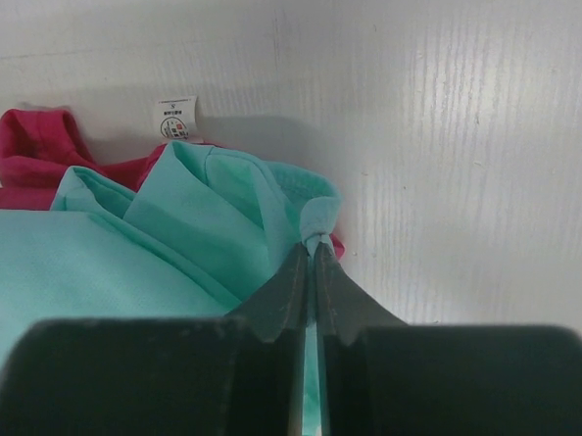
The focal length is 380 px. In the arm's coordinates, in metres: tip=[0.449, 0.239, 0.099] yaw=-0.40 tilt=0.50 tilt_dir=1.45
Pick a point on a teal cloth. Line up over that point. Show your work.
Teal cloth: pixel (186, 247)
Going straight down, the gripper lands at: (333, 182)
Gap right in the picture ~ -0.063 m
Gap up in the picture ~ -0.013 m
Picture right, in the arm's axes = (cos(yaw), sin(yaw)) = (cos(-0.40), sin(-0.40)) = (0.921, -0.389)
Picture up, in the arm's axes = (-sin(yaw), cos(yaw)) = (0.389, 0.921)
Move = gap right * picture right + gap up * picture up = -0.063 * (0.921, -0.389) + (-0.013) * (0.389, 0.921) = (-0.063, 0.013) m
New position = tip + move = (0.449, 0.239) + (-0.063, 0.013) = (0.386, 0.252) m
Length of the move = sqrt((-0.063)**2 + 0.013**2) = 0.064 m
Lined up already (within 0.02 m)? 0.064 >= 0.02, so no
